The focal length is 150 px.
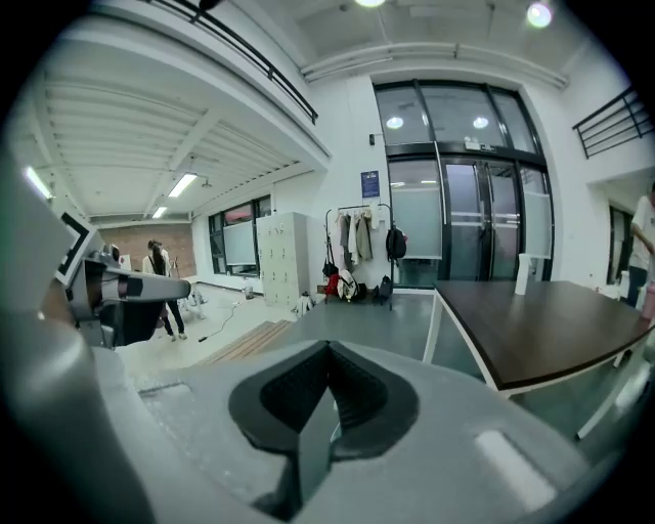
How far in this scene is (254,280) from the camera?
3.961 m

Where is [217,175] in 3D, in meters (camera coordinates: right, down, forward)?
(-2.376, -1.910, 2.612)

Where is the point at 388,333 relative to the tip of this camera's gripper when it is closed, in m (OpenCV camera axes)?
(0.655, 0.692, 1.452)

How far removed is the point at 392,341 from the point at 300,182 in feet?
10.125

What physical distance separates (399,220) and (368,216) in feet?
2.761

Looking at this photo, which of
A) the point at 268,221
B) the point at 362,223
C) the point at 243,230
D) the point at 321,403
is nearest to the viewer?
the point at 321,403

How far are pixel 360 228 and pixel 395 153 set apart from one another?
1.711 m

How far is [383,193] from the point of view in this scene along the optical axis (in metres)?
2.377

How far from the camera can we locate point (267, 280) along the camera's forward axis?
298.1cm

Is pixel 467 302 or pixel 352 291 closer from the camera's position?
pixel 467 302

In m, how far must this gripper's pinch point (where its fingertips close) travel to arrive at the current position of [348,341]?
1.573

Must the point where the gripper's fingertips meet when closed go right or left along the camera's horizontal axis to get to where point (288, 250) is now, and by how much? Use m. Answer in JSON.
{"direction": "left", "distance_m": 0.721}

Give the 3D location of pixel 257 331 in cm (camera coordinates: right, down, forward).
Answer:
(-103.1, 95.1, 201.9)

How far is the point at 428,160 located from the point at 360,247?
2158 millimetres

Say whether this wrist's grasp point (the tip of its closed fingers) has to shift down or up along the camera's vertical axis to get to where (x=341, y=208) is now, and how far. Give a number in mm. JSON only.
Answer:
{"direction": "up", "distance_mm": 990}

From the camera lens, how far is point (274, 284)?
2.925 meters

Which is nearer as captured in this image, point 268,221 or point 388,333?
point 388,333

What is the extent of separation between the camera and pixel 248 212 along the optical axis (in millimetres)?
3897

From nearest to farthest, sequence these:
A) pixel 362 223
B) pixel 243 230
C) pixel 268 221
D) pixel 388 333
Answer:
1. pixel 388 333
2. pixel 362 223
3. pixel 268 221
4. pixel 243 230

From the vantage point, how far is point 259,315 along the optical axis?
8.825 ft

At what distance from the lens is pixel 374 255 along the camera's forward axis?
2545 millimetres

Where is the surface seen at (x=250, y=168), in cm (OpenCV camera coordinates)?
(-159.3, -195.6, 263.9)

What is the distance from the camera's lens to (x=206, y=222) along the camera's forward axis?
4.617 meters

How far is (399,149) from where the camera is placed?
7.519ft

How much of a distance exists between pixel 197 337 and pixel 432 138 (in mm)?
5310

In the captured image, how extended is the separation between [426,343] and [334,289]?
5.092 feet
